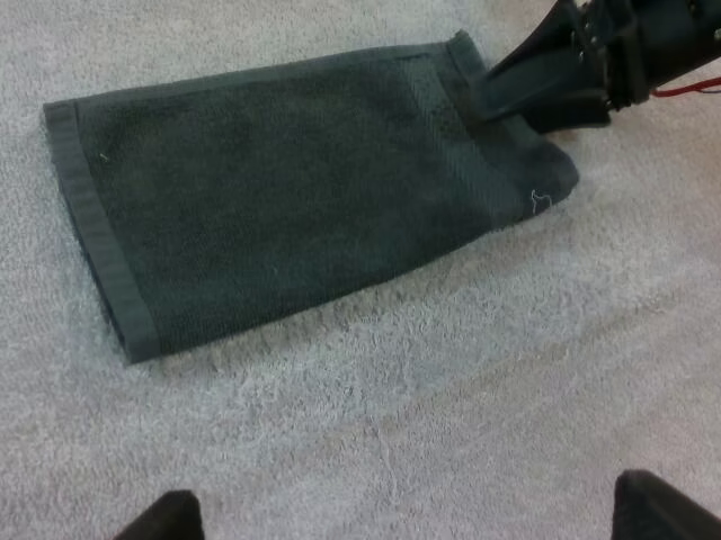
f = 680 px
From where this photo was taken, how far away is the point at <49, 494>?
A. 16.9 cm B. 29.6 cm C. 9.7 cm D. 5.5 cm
B.
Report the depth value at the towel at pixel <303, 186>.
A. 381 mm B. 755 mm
A.
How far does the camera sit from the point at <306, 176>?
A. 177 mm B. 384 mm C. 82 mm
B.
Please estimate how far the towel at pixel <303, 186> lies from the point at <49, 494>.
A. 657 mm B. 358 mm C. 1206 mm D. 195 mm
D.
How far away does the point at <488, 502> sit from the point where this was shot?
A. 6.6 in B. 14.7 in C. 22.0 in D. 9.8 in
B.
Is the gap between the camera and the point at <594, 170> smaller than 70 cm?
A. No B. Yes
B.
